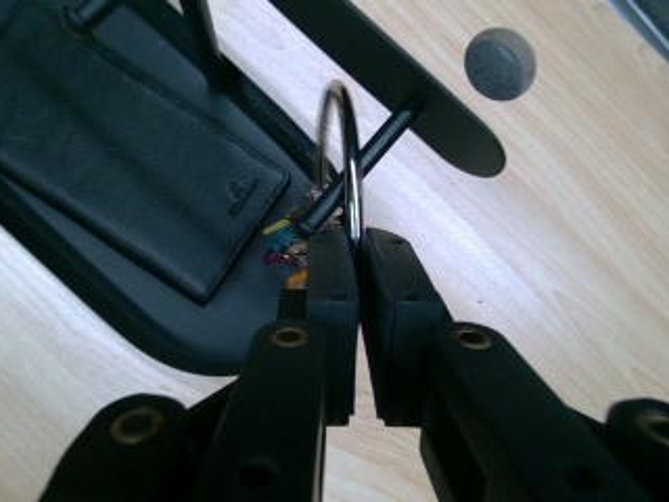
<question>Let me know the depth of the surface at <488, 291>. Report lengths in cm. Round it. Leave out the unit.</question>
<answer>30</answer>
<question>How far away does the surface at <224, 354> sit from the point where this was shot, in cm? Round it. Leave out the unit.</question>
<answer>28</answer>
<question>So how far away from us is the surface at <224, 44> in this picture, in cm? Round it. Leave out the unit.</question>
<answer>29</answer>
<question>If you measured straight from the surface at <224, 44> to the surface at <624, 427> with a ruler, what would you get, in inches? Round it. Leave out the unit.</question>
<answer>12</answer>
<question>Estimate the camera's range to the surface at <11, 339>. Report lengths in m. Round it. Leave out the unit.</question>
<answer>0.27</answer>
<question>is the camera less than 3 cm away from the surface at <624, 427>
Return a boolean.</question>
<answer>false</answer>
